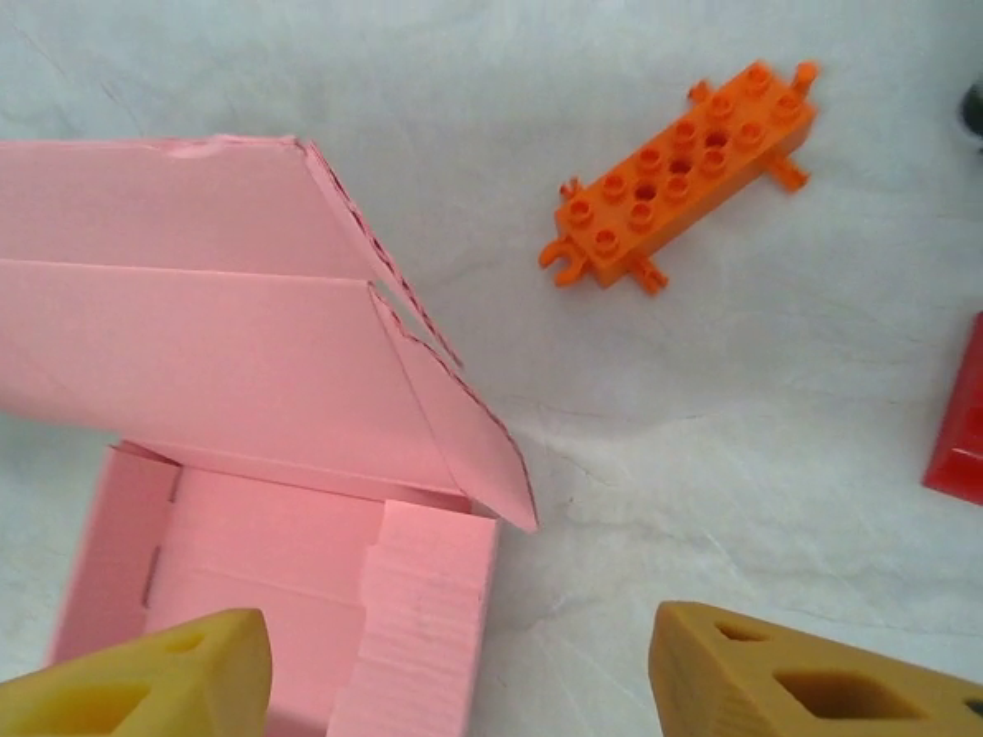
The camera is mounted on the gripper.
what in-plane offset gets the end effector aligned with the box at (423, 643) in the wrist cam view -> 1.0cm left and 8.6cm down
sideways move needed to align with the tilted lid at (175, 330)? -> 7.1cm left
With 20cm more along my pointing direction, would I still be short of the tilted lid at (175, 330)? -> no
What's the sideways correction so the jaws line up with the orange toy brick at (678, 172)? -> 8.6cm right
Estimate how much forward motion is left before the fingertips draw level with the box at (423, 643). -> roughly 7.9cm
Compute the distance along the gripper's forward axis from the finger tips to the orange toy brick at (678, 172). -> roughly 19.2cm
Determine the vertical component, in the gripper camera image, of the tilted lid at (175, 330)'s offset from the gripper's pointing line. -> 1.5cm up
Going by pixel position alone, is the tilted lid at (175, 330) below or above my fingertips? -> above
